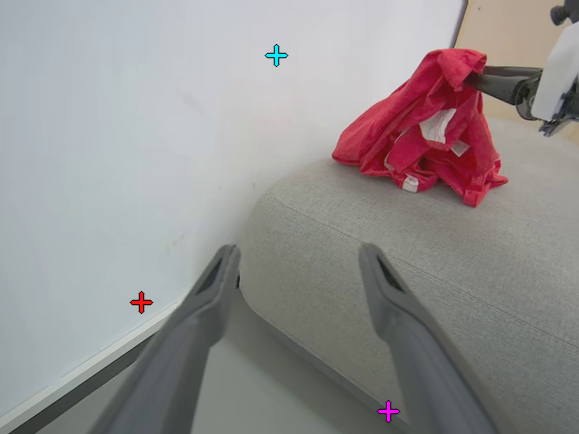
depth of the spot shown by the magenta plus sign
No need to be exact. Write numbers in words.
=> Forty-five centimetres
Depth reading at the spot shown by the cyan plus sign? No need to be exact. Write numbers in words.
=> Fifty-six centimetres
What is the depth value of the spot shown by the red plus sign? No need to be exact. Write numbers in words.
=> Fifty-two centimetres
